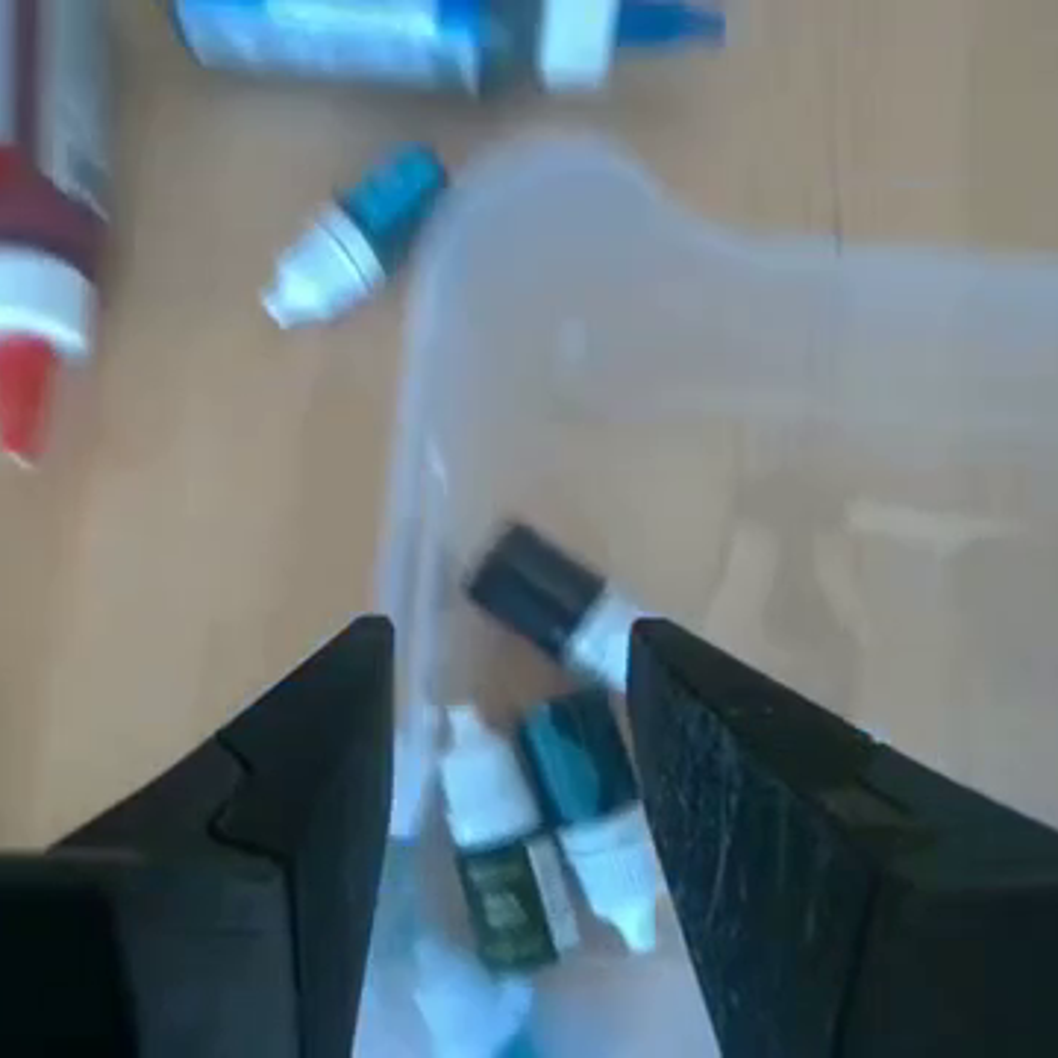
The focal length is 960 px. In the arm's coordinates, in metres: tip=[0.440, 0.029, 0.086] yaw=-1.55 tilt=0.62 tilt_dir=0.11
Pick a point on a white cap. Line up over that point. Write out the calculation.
White cap: at (495, 818)
Going straight down, the gripper lands at: (498, 726)
Gap right in the image ≈ 0.000 m
Gap up in the image ≈ -0.016 m
Image right, in the arm's axes = (cos(yaw), sin(yaw)) = (cos(-1.55), sin(-1.55)) = (0.021, -1.000)
Image up, in the arm's axes = (-sin(yaw), cos(yaw)) = (1.000, 0.021)
Move = gap right · image right + gap up · image up = 0.000 · (0.021, -1.000) + (-0.016) · (1.000, 0.021) = (-0.016, 0.000) m
Target = tip + move = (0.440, 0.029) + (-0.016, 0.000) = (0.424, 0.029) m
Distance to move = √((-0.016)² + 0.000²) = 0.016 m
Lined up to begin with (within 0.02 m)? 0.016 < 0.02, so yes
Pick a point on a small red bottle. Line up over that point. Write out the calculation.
Small red bottle: at (19, 45)
Going straight down, the gripper lands at: (498, 726)
Gap right in the image ≈ -0.096 m
Gap up in the image ≈ 0.135 m
Image right, in the arm's axes = (cos(yaw), sin(yaw)) = (cos(-1.55), sin(-1.55)) = (0.021, -1.000)
Image up, in the arm's axes = (-sin(yaw), cos(yaw)) = (1.000, 0.021)
Move = gap right · image right + gap up · image up = -0.096 · (0.021, -1.000) + 0.135 · (1.000, 0.021) = (0.133, 0.099) m
Target = tip + move = (0.440, 0.029) + (0.133, 0.099) = (0.573, 0.128) m
Distance to move = √(0.133² + 0.099²) = 0.166 m
Lined up to begin with (within 0.02 m)? 0.166 ≥ 0.02, so no
